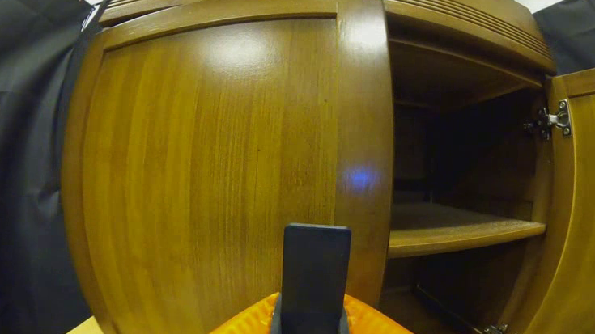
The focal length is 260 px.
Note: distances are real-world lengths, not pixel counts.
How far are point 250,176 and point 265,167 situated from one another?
1.2 cm

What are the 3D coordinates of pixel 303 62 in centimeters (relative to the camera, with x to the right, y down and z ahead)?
(0.4, -8.1, 16.4)

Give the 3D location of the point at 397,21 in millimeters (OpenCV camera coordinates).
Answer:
(90, -153, 190)

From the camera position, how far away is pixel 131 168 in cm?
17.8

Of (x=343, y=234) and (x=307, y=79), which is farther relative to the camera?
(x=307, y=79)

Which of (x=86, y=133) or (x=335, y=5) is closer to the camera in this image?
(x=335, y=5)

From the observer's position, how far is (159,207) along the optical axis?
17.4 cm

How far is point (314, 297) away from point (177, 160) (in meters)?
0.137

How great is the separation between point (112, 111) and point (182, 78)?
0.260 ft

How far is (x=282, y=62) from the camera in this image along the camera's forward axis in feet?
0.546

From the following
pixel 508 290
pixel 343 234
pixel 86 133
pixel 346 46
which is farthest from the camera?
pixel 508 290

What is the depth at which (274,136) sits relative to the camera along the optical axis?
0.167 metres

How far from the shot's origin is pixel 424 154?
1.831 ft

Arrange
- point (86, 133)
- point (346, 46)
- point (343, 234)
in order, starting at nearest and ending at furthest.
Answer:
point (343, 234)
point (346, 46)
point (86, 133)

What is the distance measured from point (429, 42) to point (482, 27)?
7.5 centimetres

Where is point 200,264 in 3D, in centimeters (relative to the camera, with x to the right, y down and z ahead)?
(-7.2, 8.1, 16.9)

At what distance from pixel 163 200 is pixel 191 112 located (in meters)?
0.076

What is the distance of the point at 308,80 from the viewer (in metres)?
0.164

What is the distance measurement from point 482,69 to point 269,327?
0.349 meters

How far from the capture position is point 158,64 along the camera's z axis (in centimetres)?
17.9

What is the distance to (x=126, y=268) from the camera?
178 mm

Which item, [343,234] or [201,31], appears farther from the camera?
[201,31]

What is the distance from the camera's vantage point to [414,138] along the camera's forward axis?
559 millimetres
